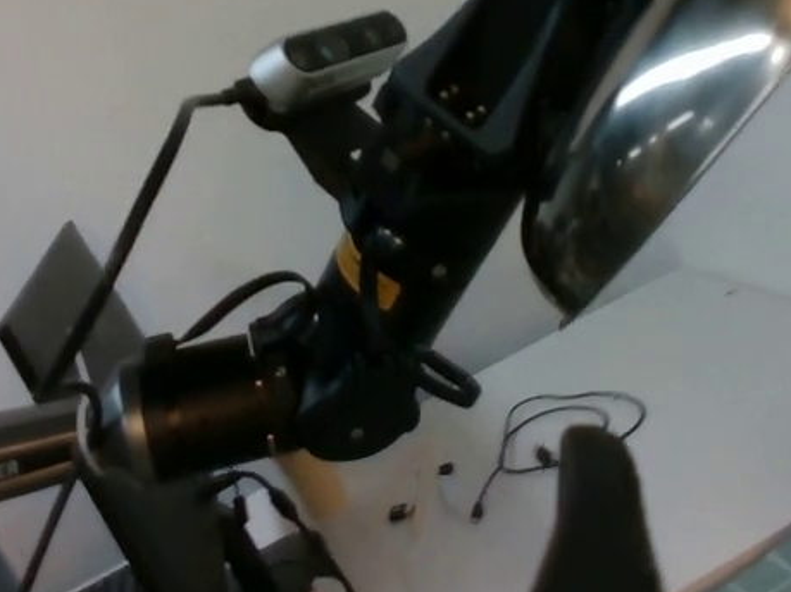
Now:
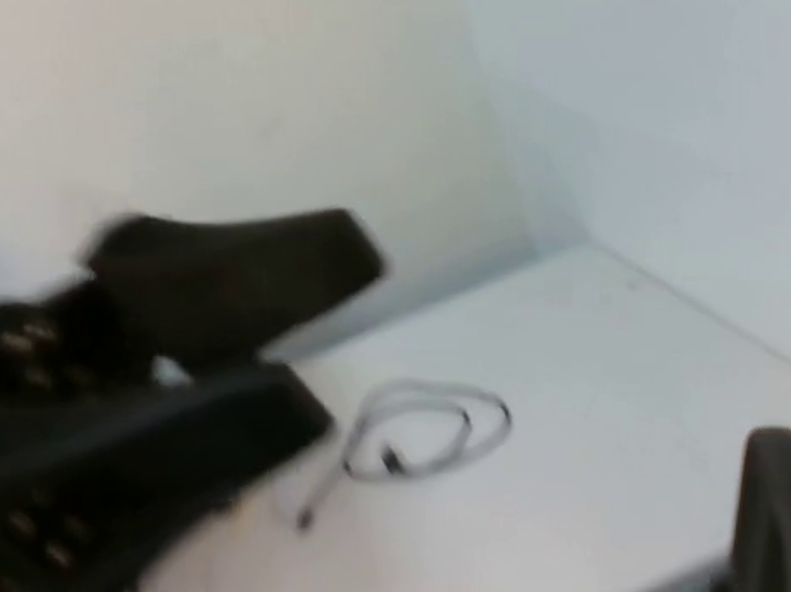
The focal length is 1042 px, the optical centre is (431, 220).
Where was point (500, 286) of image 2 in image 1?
[610, 313]
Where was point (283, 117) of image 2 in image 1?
hidden
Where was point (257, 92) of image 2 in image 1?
hidden
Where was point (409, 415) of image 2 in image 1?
[551, 422]
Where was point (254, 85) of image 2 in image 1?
hidden
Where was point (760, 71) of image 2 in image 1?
out of view
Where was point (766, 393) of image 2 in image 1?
out of view
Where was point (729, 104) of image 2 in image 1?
out of view
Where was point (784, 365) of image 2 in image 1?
out of view
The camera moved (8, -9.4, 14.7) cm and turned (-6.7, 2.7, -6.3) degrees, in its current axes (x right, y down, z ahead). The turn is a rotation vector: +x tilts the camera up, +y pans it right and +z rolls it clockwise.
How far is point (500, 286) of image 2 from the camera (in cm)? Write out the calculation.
Same point in image 1: (610, 313)
Lens distortion: small
Corrected for the turn = (610, 313) rotated by (6.7, -2.7, 6.3) degrees = (555, 207)
Parallax in y = 207 - 286 = -79 px
Pixels from centre = 207 - 220 = -13 px
Depth = (focal length · move down - pixels from centre · move ahead) / parallax = (1042 · (-9.4) - (-13) · 14.7) / (-79) = (-9794.8 - (-191.1)) / (-79) = -9603.7 / (-79) = 121.6 cm
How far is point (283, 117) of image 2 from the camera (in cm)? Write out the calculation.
Same point in image 1: hidden, so can't triangulate
Depth ≈ 111.7 cm
